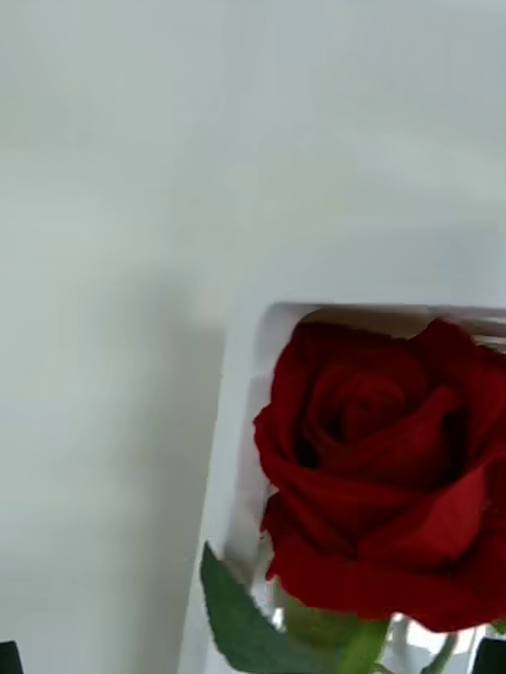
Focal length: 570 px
Is the surface at (288, 160) nearer to the camera than the red rose at (393, 470), or the other way round? -> the red rose at (393, 470)
distance from camera to the surface at (332, 396), in centimeters? Roughly is fine. -> 15 cm
How far away does the surface at (22, 283) sit from the point where this was shot, in centimeters? Roughly is fine. -> 19 cm
Let me know the depth of the surface at (230, 270). (Unit: centimeters) Roughly is fine. -> 20 cm
Of the surface at (330, 341) and the surface at (137, 481), which one is farther from the camera? -> the surface at (137, 481)
Checking: how far is the surface at (83, 0) from my camera right now, in centimeters? Roughly is fine. -> 18 cm
How far do you reckon the surface at (83, 0) is from the red rose at (393, 470), in centimeters? Roughly is fine. -> 17 cm
